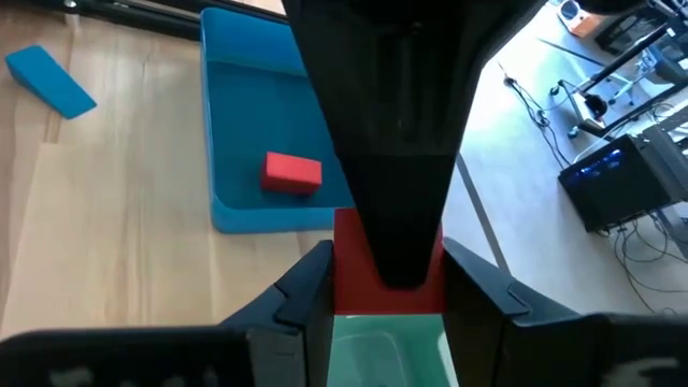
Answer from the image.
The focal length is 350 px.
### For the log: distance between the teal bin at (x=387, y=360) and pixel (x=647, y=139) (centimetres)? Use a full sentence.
From the teal bin at (x=387, y=360) to pixel (x=647, y=139) it is 290.5 centimetres.

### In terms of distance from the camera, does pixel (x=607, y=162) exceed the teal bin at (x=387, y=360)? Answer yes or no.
yes

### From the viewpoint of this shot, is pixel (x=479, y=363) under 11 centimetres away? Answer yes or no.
yes

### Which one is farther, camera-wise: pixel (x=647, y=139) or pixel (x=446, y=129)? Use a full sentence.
Of pixel (x=647, y=139) and pixel (x=446, y=129), the one with the larger depth is pixel (x=647, y=139).

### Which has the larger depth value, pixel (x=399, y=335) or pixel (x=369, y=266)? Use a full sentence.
Between pixel (x=399, y=335) and pixel (x=369, y=266), the object deeper in the scene is pixel (x=399, y=335).

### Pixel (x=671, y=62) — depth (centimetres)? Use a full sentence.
Pixel (x=671, y=62) has a depth from the camera of 310.3 centimetres.

